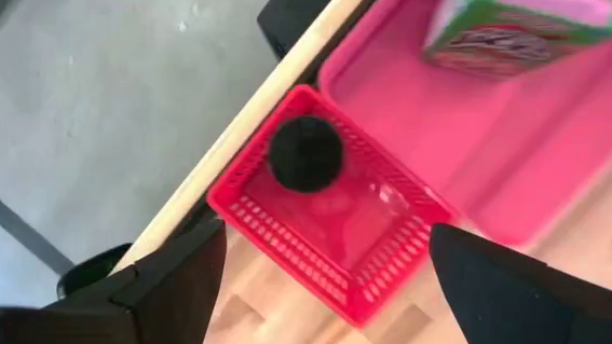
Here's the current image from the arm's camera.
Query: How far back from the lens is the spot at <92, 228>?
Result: I'd say 119.6cm.
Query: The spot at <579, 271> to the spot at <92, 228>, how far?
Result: Close to 133.4cm.
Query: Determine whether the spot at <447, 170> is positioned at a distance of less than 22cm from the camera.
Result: No
